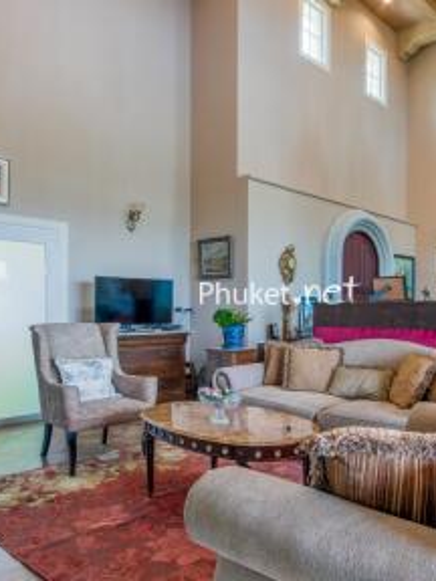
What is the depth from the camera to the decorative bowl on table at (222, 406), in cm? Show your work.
Opposite edges: (198, 398), (241, 398)
Physical size across the line of sight ≈ 26.6 cm
Apparent size = 241 - 198 = 43 px
Focal length ≈ 510 px
Depth = focal length · physical size / apparent size = 510 · 26.6 / 43 = 315.5 cm
